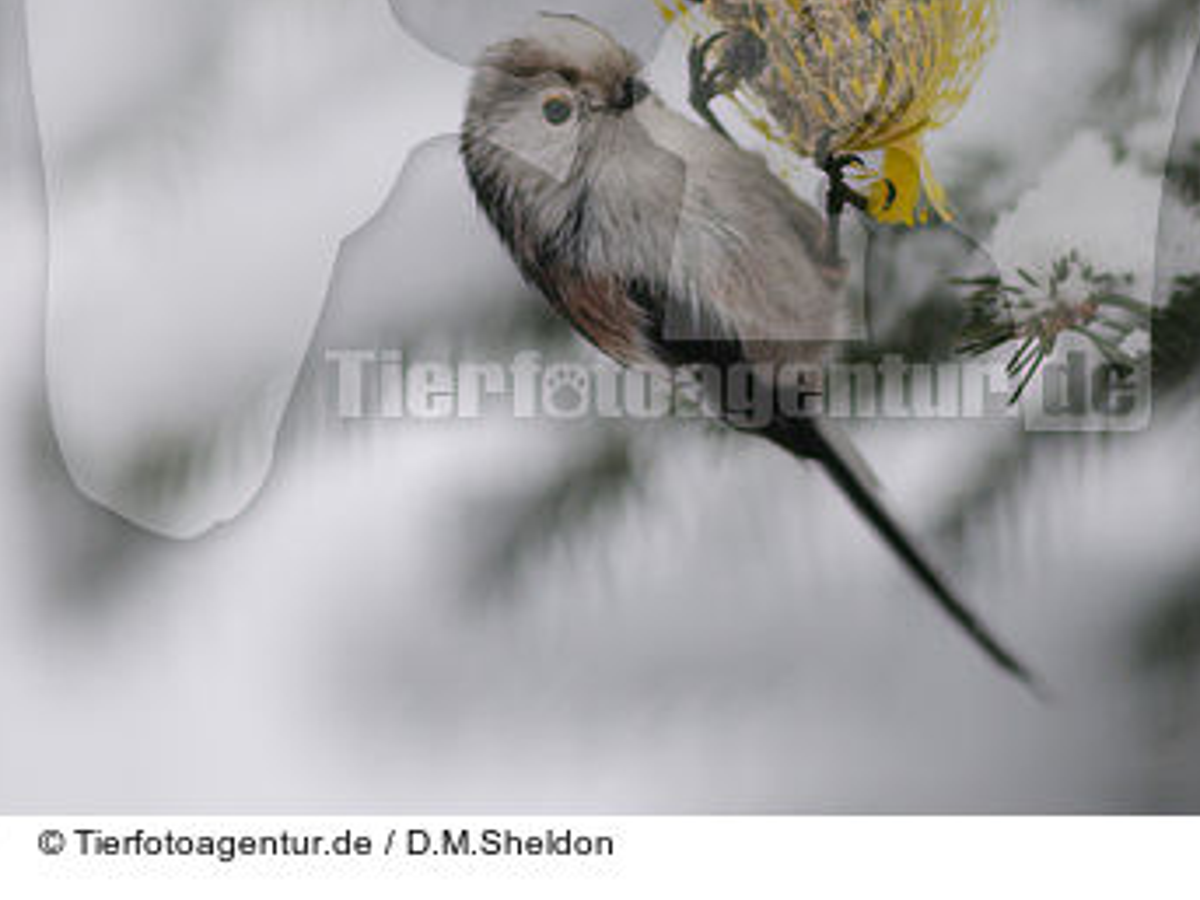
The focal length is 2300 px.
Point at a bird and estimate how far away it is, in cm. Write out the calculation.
Position in the image: (669, 253)
Endpoints: (495, 43), (1033, 688)
Size in pixels = √((1033 − 495)² + (688 − 43)²) = 840 px
Physical size ≈ 14.2 cm
Distance from the camera = focal length × physical size ÷ size in pixels = 2300 × 14.2 ÷ 840 = 38.9 cm
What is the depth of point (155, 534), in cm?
39.5
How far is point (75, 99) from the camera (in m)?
0.391
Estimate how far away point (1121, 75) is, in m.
0.392
